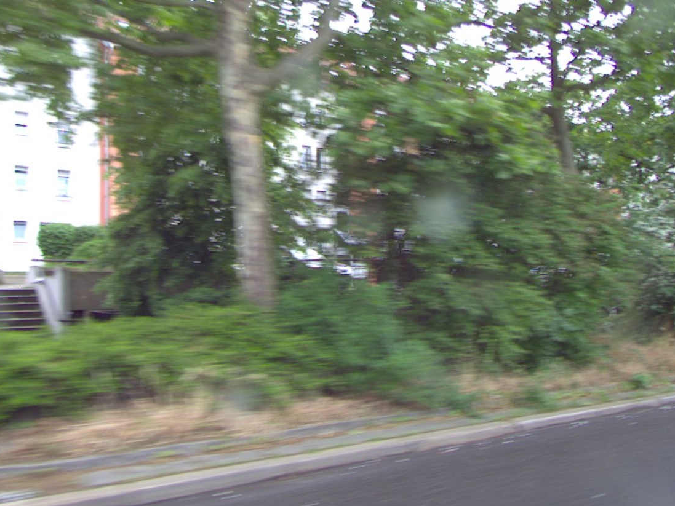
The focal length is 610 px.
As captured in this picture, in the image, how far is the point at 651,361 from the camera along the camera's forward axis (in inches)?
371

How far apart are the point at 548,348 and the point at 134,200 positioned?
10.2 meters

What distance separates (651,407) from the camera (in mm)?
7698

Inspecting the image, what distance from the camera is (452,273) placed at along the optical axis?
7631mm

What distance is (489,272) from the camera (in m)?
8.85

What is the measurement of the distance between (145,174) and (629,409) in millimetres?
10295

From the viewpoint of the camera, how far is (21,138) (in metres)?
28.6

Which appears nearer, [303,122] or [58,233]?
[303,122]

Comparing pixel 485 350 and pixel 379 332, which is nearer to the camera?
pixel 379 332

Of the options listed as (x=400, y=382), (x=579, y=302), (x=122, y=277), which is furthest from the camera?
(x=122, y=277)

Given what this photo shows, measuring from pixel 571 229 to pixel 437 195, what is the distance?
205 centimetres

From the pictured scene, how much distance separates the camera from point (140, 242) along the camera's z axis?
46.2 ft

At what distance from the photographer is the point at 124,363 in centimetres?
520

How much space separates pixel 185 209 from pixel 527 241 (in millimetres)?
10233

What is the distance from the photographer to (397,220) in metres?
7.14

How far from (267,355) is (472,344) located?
326 cm

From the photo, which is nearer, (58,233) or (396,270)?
(396,270)

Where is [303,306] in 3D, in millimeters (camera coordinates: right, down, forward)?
(-398, 578, 6793)

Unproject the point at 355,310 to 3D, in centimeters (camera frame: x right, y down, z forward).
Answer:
(18, 58, 650)

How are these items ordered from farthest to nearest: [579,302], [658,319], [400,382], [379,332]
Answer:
[658,319] → [579,302] → [400,382] → [379,332]

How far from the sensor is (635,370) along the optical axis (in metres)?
8.83

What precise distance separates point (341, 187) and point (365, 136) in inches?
55.2

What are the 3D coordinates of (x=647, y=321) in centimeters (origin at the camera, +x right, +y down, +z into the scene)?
(552, 120, 1186)
